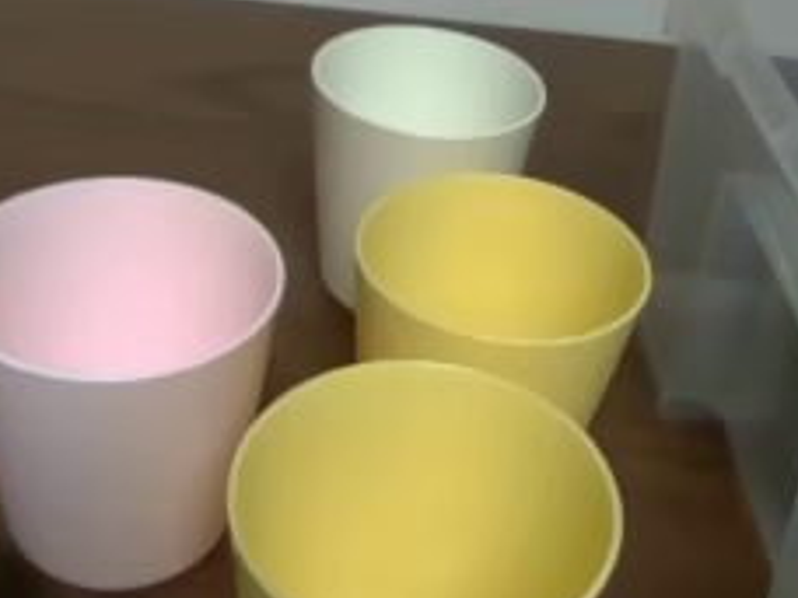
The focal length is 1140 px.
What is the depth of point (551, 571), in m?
0.241
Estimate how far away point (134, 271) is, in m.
0.296
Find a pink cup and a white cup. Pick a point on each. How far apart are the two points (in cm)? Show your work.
Pink cup: pixel (110, 285), depth ≈ 29.5 cm
White cup: pixel (428, 96), depth ≈ 39.0 cm
Gap across the image ≈ 9.9 cm
Depth gap = 39.0 - 29.5 = 9.5 cm
Total distance = √(gap across the image² + depth gap²) = √(9.9² + 9.5²) = 13.7 cm
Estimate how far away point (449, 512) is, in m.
0.260
